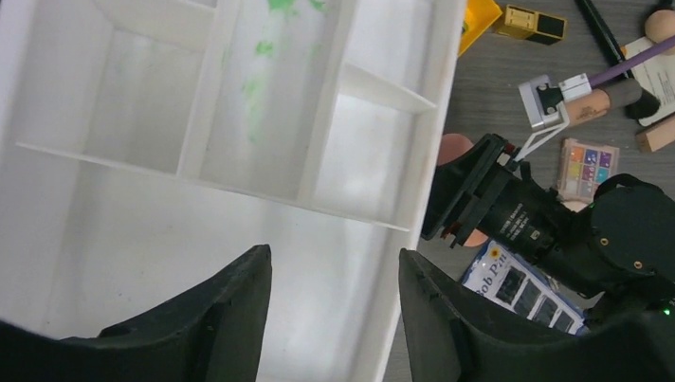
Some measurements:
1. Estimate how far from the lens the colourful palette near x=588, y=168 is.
18.6 inches
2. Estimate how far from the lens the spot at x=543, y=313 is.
18.4 inches
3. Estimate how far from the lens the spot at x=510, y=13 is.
17.1 inches
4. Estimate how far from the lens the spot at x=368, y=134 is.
8.3 inches
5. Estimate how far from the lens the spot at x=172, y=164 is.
7.7 inches
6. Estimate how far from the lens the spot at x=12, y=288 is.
6.1 inches
